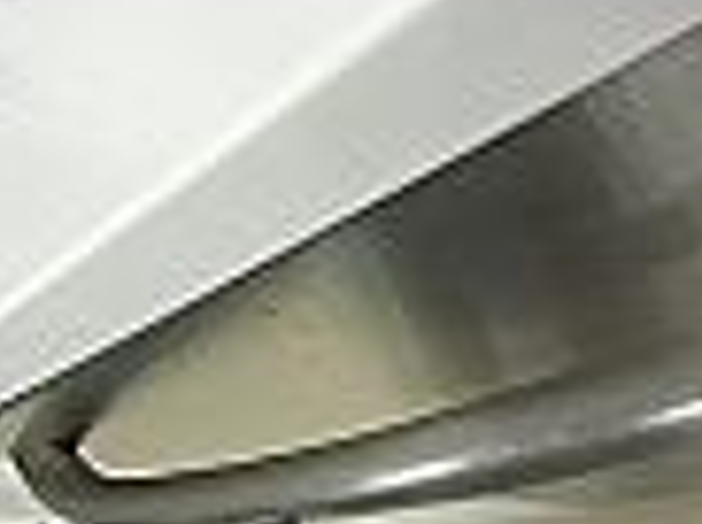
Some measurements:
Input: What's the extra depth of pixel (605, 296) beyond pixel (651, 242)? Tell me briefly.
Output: Relative to pixel (651, 242), pixel (605, 296) is further back by 2.9 cm.
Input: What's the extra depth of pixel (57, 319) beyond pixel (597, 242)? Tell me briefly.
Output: Relative to pixel (597, 242), pixel (57, 319) is further back by 4.3 cm.
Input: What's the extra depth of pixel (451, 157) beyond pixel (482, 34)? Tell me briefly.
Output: Relative to pixel (482, 34), pixel (451, 157) is further back by 3.0 cm.
